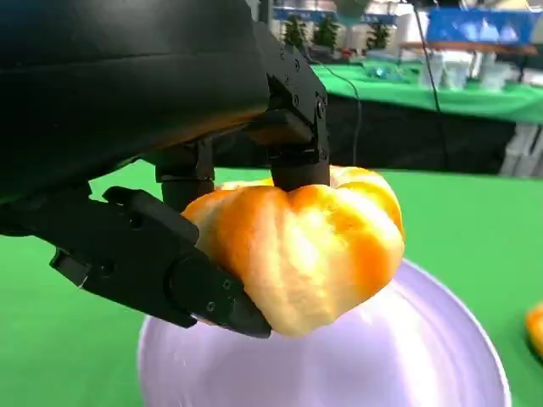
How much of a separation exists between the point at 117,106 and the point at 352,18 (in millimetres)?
1401

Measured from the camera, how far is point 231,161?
828 mm

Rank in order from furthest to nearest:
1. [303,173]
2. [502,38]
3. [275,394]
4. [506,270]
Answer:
1. [502,38]
2. [506,270]
3. [275,394]
4. [303,173]

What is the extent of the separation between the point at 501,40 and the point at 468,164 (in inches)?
12.11

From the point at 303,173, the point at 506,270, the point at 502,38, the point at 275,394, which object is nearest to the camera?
the point at 303,173

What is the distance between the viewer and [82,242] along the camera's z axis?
7.2 centimetres

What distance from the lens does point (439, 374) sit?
0.189 m

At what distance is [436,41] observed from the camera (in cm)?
85.7

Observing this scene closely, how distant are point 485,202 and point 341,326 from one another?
31.2 cm

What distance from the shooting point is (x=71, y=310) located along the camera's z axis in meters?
0.225

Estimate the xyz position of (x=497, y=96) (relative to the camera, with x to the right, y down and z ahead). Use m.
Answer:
(0.513, -0.253, 0.765)

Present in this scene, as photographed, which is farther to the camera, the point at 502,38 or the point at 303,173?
the point at 502,38

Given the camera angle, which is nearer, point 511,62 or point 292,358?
point 292,358

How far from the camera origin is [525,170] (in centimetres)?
84.6

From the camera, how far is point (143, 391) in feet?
0.481

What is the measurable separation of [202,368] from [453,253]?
0.814 ft

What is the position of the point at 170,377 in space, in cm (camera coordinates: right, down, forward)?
(-5.5, 9.0, 17.2)

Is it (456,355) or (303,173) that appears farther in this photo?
(456,355)

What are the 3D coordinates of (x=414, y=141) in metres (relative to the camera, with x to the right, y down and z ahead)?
(0.340, -0.157, 0.820)

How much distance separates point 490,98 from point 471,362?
2.539 ft

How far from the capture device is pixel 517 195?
1.457 ft

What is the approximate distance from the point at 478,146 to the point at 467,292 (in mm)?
694

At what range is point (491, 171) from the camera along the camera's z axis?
0.849 metres
